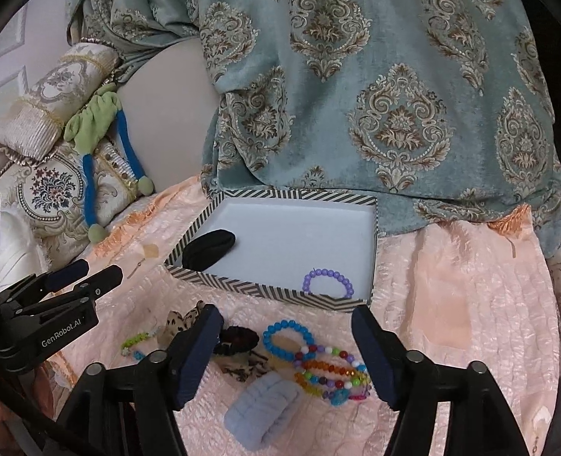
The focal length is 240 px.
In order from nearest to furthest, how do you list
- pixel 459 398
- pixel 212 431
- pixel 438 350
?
pixel 459 398
pixel 212 431
pixel 438 350

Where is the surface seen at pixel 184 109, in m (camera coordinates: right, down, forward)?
(-0.282, -0.356, 0.602)

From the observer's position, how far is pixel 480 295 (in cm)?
24.4

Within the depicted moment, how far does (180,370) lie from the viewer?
0.064 metres

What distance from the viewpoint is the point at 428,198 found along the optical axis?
1.355 ft

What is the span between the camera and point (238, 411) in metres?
0.166

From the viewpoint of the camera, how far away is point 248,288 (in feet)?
1.025

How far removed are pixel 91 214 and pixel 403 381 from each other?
2.720ft

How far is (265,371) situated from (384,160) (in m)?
0.414

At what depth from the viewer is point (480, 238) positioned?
0.297 meters

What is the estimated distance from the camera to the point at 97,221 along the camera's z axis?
0.602 m

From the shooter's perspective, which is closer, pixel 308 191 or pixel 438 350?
pixel 438 350

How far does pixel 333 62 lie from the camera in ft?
1.305

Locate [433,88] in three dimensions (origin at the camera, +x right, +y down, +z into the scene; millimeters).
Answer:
(287, -274, 324)

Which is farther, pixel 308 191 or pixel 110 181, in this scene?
pixel 110 181

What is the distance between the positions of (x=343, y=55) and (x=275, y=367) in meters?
0.559

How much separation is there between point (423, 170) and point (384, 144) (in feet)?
0.300

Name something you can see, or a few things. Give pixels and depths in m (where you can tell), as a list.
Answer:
- blue bead bracelet (288, 339)
- pale blue scrunchie (263, 414): 0.160 m
- pink cloth (464, 302): 0.245 m
